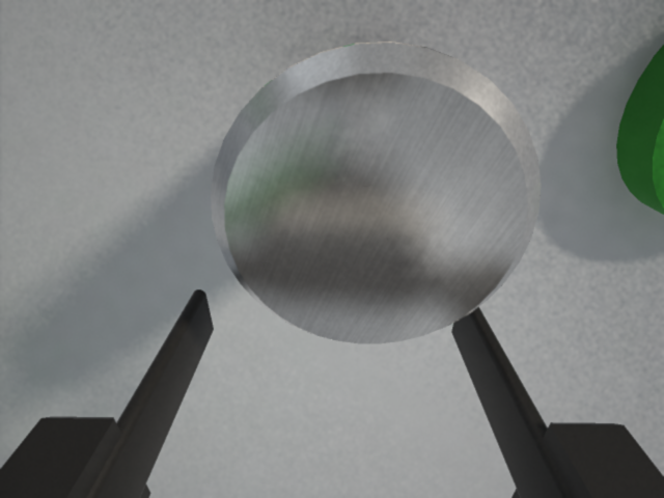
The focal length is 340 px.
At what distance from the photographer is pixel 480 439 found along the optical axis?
30.3cm

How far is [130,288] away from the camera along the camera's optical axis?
0.771 feet

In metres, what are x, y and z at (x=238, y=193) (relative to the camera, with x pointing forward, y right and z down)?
(0.064, -0.018, -0.010)

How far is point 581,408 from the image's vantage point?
0.904 ft

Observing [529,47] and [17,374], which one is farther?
[17,374]

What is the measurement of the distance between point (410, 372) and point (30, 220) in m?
0.275

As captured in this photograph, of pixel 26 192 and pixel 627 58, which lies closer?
pixel 627 58

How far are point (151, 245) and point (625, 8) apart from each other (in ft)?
0.873

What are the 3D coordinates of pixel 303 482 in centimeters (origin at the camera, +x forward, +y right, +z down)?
(35.6, -3.0, 24.2)

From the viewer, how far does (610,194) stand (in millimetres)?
185

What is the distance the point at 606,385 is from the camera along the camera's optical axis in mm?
261

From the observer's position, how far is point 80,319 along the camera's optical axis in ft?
0.825

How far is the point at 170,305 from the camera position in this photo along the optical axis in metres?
0.241

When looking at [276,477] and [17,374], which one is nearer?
[17,374]

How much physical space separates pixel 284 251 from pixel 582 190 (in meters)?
0.188

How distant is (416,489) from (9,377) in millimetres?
389

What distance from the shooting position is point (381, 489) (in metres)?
0.355

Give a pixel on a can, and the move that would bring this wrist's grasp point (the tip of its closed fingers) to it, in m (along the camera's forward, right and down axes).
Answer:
[376,192], offset (-0.052, 0.008, -0.032)
